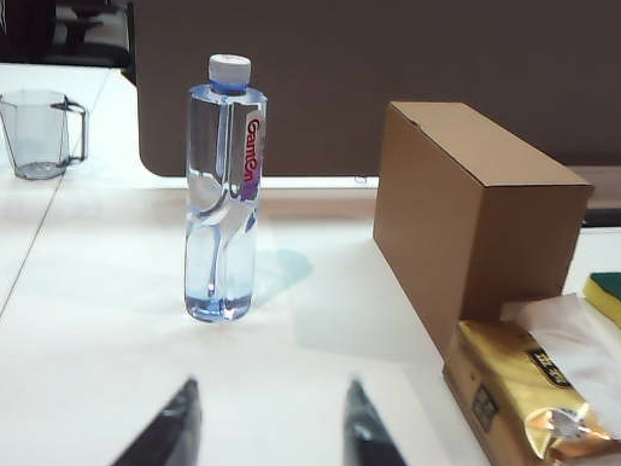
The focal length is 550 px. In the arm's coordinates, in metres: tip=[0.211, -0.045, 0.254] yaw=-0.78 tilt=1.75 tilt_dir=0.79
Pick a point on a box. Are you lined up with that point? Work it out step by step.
Box: at (480, 215)
Going straight down, the gripper lands: below the image
Error right in the image ≈ 0.129 m
Error up in the image ≈ 0.303 m
Image right, in the arm's axes = (cos(yaw), sin(yaw)) = (cos(-0.78), sin(-0.78)) = (0.711, -0.703)
Image up, in the arm's axes = (-sin(yaw), cos(yaw)) = (0.703, 0.711)
Move = error right × image right + error up × image up = 0.129 × (0.711, -0.703) + 0.303 × (0.703, 0.711) = (0.305, 0.125) m
Goal = tip + move = (0.211, -0.045) + (0.305, 0.125) = (0.516, 0.080) m
Length of the move = √(0.305² + 0.125²) = 0.330 m
Lined up (within 0.02 m)? 0.330 ≥ 0.02, so no
